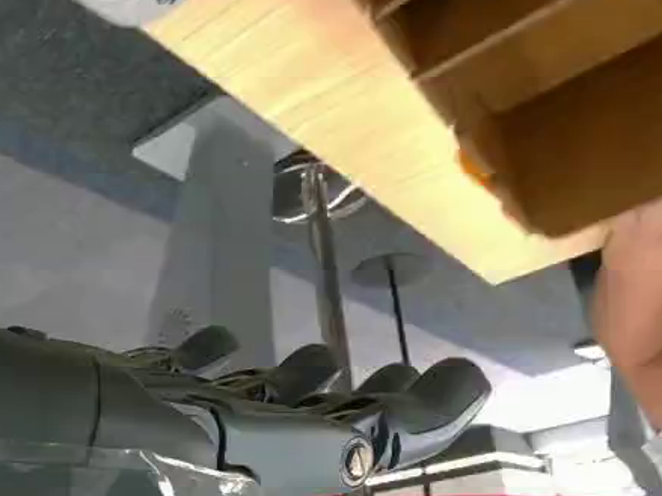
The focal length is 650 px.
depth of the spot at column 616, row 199 24.3 cm.
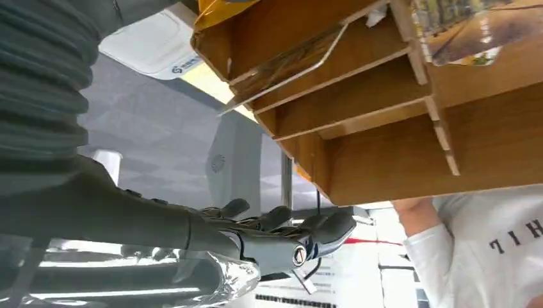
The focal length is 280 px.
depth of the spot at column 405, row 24 12.6 cm.
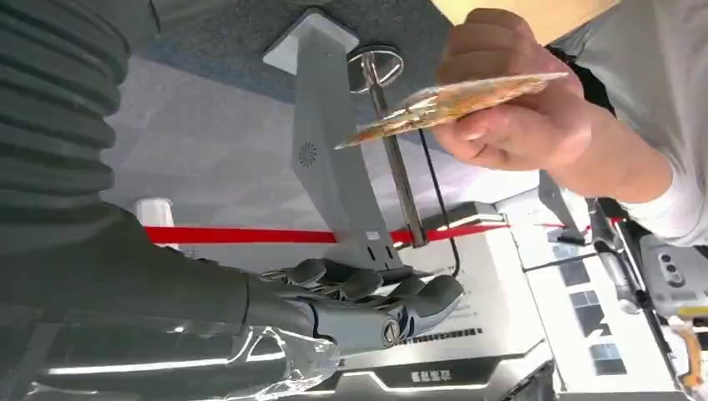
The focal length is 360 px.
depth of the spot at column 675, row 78 65.8 cm.
